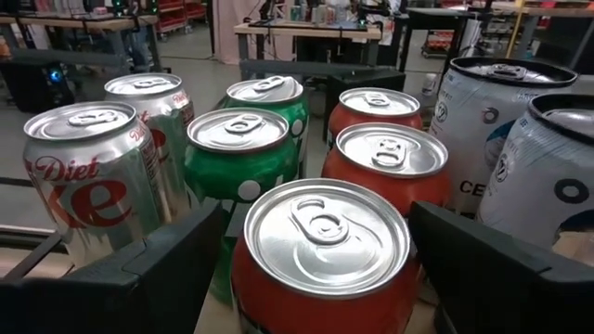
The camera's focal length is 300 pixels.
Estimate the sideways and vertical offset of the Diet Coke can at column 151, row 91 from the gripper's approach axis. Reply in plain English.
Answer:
The sideways and vertical offset from the gripper's axis to the Diet Coke can at column 151, row 91 is 4.5in to the left and 1.1in up.
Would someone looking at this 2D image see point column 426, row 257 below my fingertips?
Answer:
Yes.
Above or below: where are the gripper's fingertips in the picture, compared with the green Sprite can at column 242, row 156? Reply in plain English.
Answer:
In the picture, the gripper's fingertips are below the green Sprite can at column 242, row 156.
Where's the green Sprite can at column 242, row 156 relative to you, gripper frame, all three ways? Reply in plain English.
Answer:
You'd move 1.4in to the left, 0.3in up and 1.6in forward.
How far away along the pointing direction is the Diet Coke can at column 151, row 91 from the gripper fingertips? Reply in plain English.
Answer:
4.8in more.
